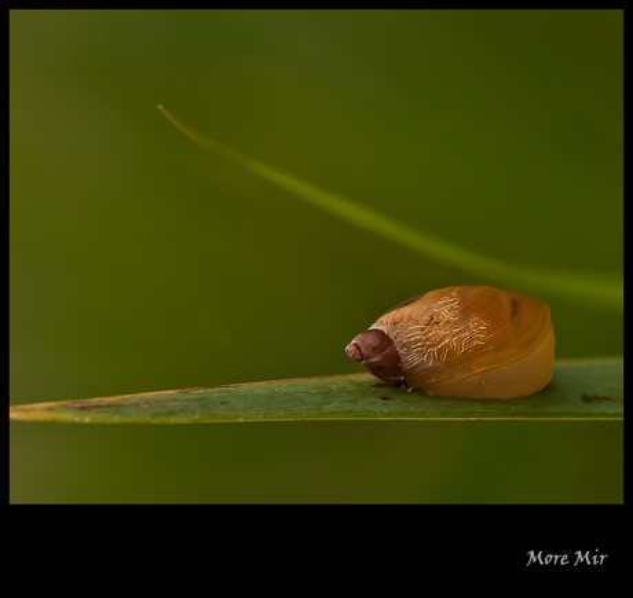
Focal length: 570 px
Q: depth from camera for the golden snail shell at 461,344
(Unit: cm) Use a full sentence.
A: Along the camera's viewing axis, the golden snail shell at 461,344 is 4cm out.
Q: Find the distance between the green leaf at 344,399 and the camera. (Unit: cm) Use a full sentence.
A: Along the camera's viewing axis, the green leaf at 344,399 is 3cm out.
Q: In this picture, how far from the camera is the spot at pixel 445,145? (Unit: cm) Use a full sentence.
A: The spot at pixel 445,145 sits 4cm from the camera.
Q: Give the depth of the spot at pixel 578,88 relative to the camera. (Unit: cm) Use a full sentence.
A: The camera sees the spot at pixel 578,88 at a depth of 4cm.
Q: Not the pixel distance, the real one: how far is the green leaf at 344,399 from the golden snail shell at 461,344? (Unit: cm) Use a full sentence.
A: The estimated distance from the golden snail shell at 461,344 to the green leaf at 344,399 is 1cm.
Q: How far from the camera would you say the spot at pixel 531,336 is? (Unit: cm) Use a full sentence.
A: From the look of it, the spot at pixel 531,336 is 4cm from the camera.
